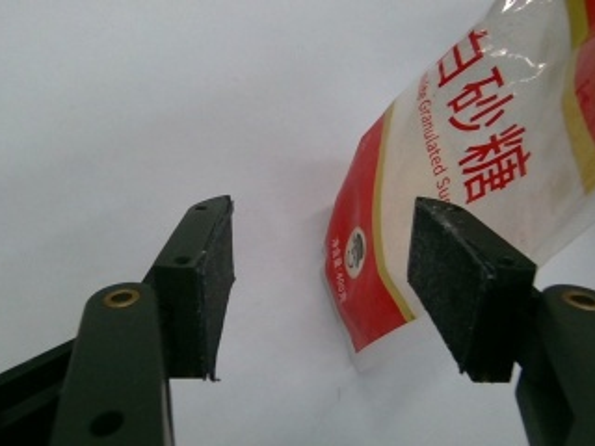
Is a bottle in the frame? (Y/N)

N

